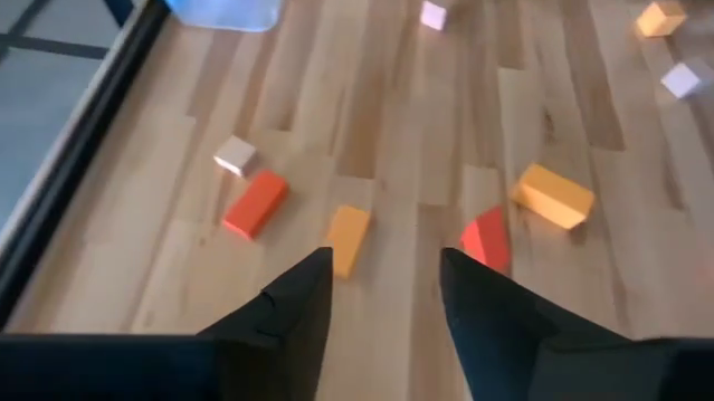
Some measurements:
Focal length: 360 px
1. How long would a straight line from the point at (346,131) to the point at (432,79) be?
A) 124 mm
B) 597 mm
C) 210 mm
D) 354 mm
A
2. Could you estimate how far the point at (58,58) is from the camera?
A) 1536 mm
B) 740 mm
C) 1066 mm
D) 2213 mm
A
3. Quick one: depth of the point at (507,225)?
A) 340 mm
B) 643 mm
A
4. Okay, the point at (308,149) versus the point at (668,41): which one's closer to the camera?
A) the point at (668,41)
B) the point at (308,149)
B
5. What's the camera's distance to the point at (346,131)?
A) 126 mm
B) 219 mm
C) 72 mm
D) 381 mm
D
